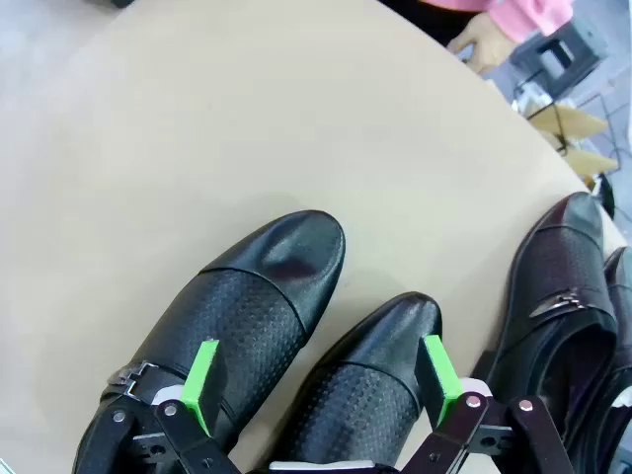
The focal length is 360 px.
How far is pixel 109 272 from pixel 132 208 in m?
0.051

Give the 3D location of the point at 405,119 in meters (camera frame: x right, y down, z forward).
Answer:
(0.079, -0.110, 0.295)

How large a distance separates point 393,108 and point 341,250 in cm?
14.6

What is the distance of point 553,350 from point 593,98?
6.489 ft

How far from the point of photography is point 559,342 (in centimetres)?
20.1

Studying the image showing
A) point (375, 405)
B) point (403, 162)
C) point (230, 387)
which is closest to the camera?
point (230, 387)

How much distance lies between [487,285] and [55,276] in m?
0.358

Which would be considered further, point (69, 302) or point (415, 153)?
point (415, 153)

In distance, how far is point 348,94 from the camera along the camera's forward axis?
0.290 metres

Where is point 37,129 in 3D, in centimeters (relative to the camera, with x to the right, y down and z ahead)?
(-25.2, -10.4, 24.0)

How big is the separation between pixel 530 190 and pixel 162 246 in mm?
338

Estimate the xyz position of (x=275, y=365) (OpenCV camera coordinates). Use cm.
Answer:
(-2.5, 7.3, 20.6)

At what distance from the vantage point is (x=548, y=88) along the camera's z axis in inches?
54.27

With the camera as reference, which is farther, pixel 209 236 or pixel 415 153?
pixel 415 153

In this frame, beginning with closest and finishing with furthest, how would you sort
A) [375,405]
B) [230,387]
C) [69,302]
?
[230,387] < [375,405] < [69,302]

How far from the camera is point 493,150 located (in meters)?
0.307

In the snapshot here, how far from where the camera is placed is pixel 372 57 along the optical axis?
0.301 metres

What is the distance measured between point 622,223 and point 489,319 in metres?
1.923

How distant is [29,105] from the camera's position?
0.242m

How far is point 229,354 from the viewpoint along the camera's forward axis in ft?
0.615

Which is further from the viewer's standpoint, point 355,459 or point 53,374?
point 53,374

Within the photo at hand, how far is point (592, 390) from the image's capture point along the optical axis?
22.3 cm

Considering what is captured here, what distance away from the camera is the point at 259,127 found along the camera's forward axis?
0.273 m
